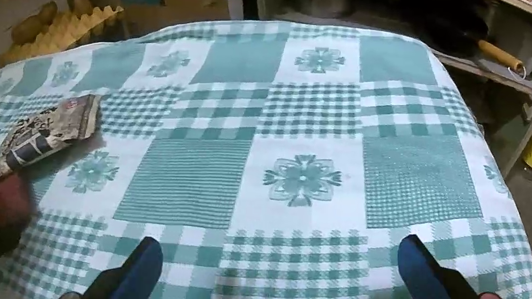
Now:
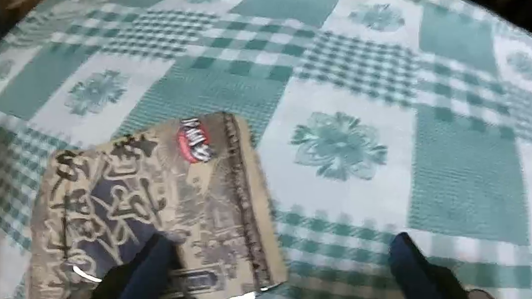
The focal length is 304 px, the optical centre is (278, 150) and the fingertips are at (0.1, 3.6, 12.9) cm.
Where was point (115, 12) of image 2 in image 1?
[12, 101]
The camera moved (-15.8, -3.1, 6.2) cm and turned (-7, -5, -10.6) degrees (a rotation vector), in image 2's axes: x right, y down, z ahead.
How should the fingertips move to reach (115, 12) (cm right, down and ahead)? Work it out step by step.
In image 1: (12, 101)
Lens distortion: too large to triangulate
Depth by eye ≈ 24.4 cm
Right of the camera ≈ -16.0 cm
Down from the camera ≈ -13.6 cm
From the fingertips = (right, down, depth) − fingertips = (-16.0, -13.6, 24.4) − (0.1, 3.6, 12.9) = (-16.1, -17.2, 11.5) cm
Is that point where the fingertips would close? no
